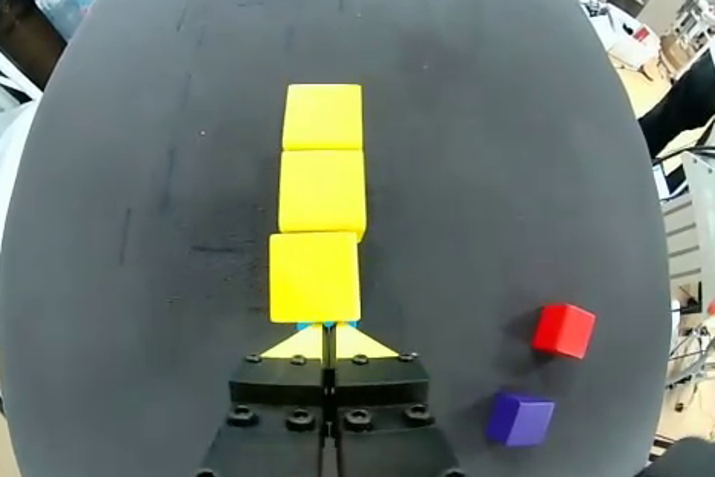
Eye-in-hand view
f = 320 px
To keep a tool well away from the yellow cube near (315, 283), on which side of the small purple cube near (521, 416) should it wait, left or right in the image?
right

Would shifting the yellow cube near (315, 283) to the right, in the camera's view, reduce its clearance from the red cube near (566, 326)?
yes

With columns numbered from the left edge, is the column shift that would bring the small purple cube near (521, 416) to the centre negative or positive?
negative

